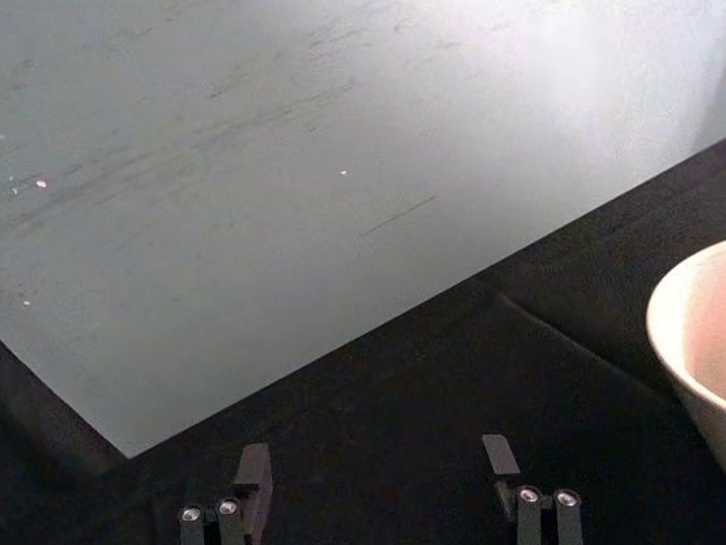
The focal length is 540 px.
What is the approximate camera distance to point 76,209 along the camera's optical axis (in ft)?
1.981

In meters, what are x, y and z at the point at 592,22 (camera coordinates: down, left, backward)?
(-0.356, -0.326, -0.745)

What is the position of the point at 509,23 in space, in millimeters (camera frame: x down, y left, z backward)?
(-334, -196, -703)

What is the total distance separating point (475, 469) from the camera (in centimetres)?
29.7

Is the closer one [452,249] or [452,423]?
[452,423]

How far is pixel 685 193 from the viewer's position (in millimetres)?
444

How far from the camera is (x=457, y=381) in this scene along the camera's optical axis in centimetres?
35.5

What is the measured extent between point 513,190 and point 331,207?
0.283 meters

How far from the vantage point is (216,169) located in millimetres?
639

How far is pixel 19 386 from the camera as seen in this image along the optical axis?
0.549m

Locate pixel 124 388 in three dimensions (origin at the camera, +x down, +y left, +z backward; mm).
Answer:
(150, 310, -695)

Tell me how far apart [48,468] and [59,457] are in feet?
0.046

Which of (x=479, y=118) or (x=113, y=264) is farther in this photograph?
(x=479, y=118)

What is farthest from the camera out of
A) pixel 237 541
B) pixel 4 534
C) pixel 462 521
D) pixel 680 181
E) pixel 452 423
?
pixel 680 181

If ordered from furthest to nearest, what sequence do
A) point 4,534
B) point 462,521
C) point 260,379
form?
point 260,379
point 4,534
point 462,521

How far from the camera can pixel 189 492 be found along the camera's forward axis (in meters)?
0.359

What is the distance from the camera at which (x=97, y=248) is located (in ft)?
2.050

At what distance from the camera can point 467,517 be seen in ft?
0.904

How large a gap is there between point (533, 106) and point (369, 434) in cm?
58.8

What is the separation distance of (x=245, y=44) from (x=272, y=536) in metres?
0.515

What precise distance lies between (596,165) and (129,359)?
73.6cm

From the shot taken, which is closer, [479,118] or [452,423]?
[452,423]
